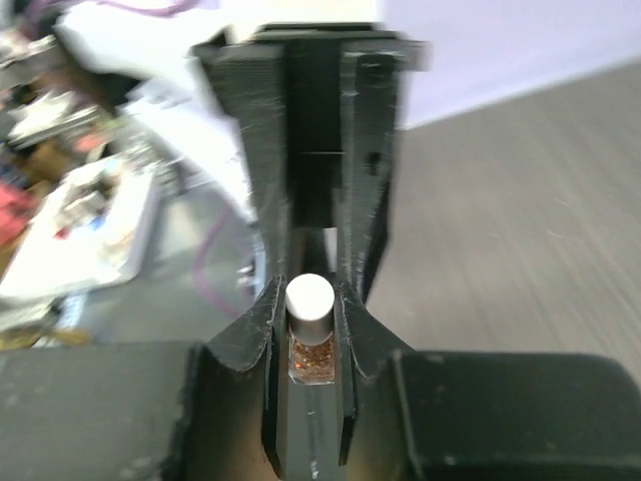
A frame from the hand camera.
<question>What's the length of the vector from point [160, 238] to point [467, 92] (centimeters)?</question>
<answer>61.6 centimeters.</answer>
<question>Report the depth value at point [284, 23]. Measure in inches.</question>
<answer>5.9 inches.</answer>
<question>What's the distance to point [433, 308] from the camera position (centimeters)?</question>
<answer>48.5 centimeters.</answer>
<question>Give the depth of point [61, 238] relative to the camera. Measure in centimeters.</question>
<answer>75.5 centimeters.</answer>
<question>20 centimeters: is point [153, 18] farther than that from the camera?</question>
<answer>Yes.</answer>
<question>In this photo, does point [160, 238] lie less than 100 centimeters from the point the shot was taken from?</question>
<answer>Yes.</answer>
